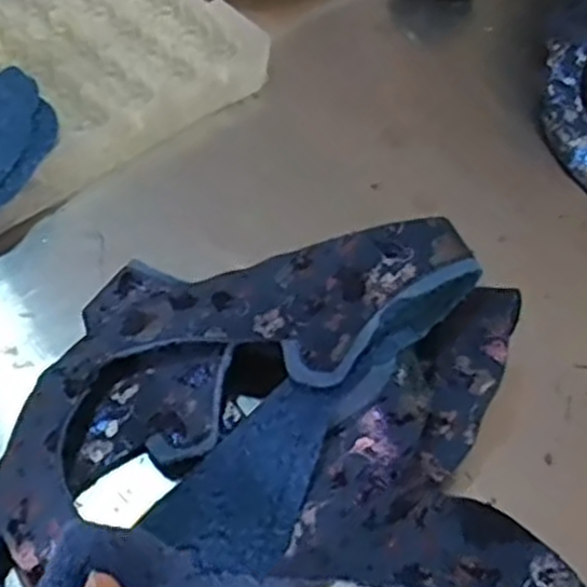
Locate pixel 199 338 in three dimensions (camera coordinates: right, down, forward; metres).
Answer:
(-0.051, 0.023, 0.435)

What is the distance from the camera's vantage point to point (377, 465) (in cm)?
40.2

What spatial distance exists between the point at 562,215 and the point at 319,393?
0.863 feet

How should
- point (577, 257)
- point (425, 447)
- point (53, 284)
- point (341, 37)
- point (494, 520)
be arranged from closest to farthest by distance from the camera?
point (494, 520)
point (425, 447)
point (53, 284)
point (577, 257)
point (341, 37)

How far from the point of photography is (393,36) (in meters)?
0.750

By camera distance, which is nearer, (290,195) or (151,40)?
(290,195)

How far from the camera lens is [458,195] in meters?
0.558

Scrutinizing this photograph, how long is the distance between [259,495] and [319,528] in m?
0.034

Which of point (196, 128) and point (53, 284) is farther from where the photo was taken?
point (196, 128)

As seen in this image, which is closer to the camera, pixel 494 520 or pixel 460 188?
pixel 494 520

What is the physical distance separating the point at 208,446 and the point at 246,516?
0.044 m

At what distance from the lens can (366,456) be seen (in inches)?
15.90

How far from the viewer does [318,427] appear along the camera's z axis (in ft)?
1.335

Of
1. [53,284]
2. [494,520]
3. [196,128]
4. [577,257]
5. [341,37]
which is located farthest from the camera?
[341,37]

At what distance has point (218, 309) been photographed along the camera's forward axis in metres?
0.446

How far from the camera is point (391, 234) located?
0.410 meters

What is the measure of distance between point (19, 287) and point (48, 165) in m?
0.084

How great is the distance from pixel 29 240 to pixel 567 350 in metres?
0.350

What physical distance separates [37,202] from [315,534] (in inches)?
10.99

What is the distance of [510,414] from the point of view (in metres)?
0.458

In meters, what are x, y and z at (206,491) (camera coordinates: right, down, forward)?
(-0.043, 0.097, 0.408)

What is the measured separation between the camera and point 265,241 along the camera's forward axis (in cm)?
53.9

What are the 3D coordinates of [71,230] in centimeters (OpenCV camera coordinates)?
(-14.7, -4.3, 52.6)
